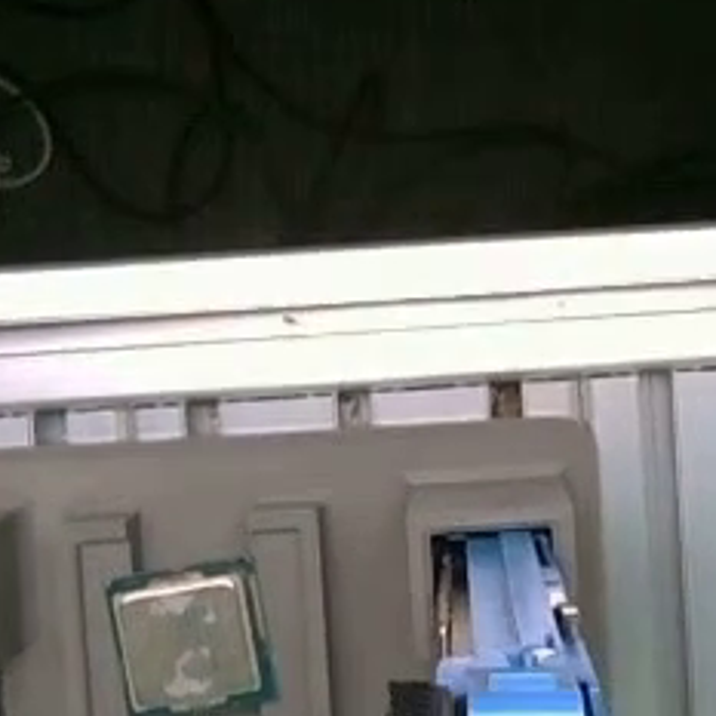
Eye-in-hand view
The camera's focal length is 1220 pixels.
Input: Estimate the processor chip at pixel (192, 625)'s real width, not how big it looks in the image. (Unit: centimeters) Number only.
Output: 3.5
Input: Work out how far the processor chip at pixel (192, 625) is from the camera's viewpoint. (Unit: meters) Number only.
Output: 0.300
